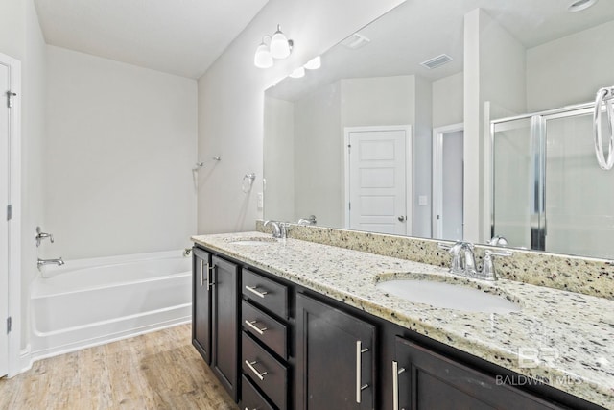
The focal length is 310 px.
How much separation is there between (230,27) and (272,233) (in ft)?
6.07

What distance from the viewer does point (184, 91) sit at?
151 inches

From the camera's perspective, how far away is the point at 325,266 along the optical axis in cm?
117

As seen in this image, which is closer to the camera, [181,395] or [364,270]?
[364,270]

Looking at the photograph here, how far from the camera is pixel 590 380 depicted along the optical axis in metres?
0.43

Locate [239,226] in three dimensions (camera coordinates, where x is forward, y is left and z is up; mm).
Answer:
(2842, 624, -195)

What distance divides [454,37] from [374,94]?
1.39ft

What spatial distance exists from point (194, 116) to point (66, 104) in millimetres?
1278

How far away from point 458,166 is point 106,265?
11.1ft

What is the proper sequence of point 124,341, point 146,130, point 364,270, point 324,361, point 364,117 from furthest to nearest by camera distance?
point 146,130 > point 124,341 > point 364,117 > point 364,270 > point 324,361

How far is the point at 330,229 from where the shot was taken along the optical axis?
1801mm

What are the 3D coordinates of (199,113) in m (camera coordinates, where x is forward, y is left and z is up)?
(3.87, 1.36, 1.15)

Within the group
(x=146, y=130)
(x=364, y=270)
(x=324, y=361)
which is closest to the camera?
(x=324, y=361)

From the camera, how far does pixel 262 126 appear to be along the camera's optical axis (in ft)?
8.13

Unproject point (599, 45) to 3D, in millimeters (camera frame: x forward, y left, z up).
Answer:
(855, -811, 442)

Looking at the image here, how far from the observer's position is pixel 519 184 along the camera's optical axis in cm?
102

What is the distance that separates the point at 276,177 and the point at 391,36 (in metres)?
1.23

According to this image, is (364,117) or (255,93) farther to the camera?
(255,93)

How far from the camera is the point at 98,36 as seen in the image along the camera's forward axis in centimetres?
284

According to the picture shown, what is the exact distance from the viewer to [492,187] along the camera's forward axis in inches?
43.3

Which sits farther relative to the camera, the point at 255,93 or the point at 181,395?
the point at 255,93

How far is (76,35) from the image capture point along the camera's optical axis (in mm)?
2807

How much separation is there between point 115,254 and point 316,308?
10.6 feet
